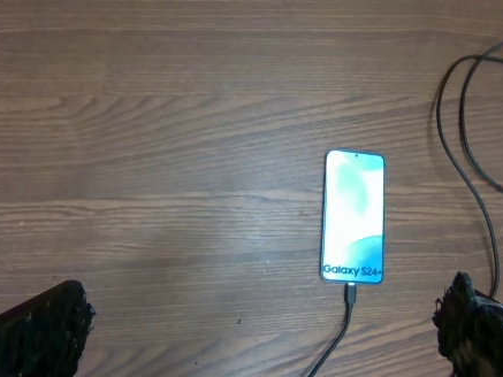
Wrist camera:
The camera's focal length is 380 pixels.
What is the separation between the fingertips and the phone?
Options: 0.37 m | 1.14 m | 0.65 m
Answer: 0.37 m
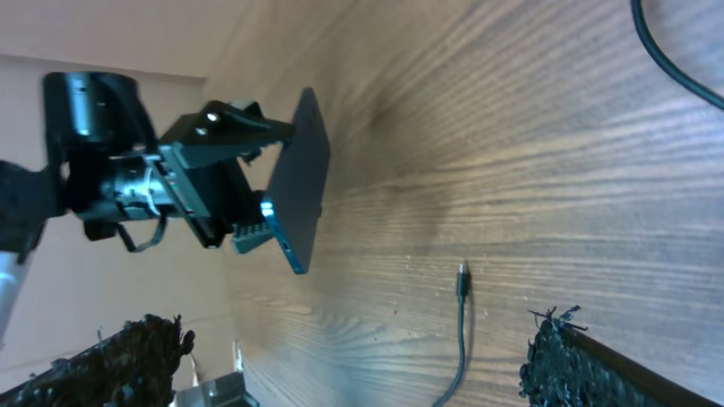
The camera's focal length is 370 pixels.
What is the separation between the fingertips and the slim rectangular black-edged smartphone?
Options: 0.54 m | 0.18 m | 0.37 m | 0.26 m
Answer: 0.18 m
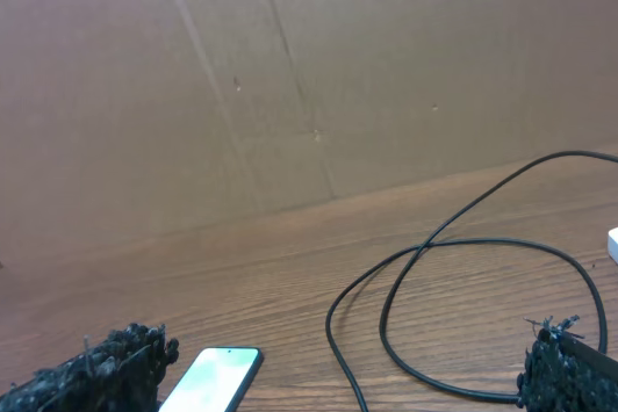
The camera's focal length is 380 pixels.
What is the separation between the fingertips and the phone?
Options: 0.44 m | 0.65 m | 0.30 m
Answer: 0.30 m
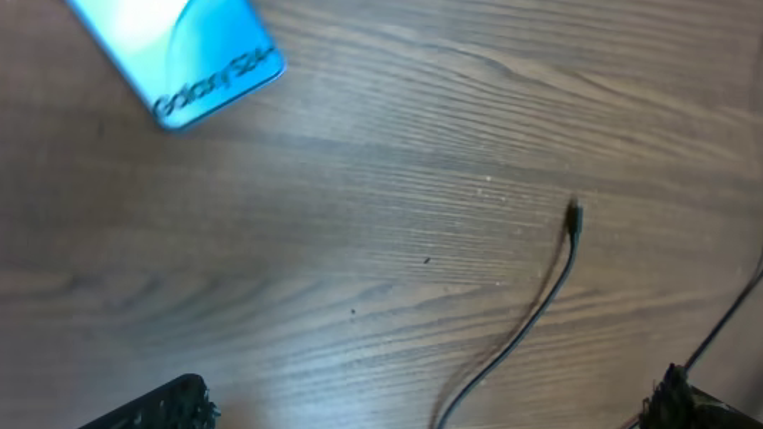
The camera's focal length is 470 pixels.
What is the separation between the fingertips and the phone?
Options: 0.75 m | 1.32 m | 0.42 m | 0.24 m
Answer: 0.24 m
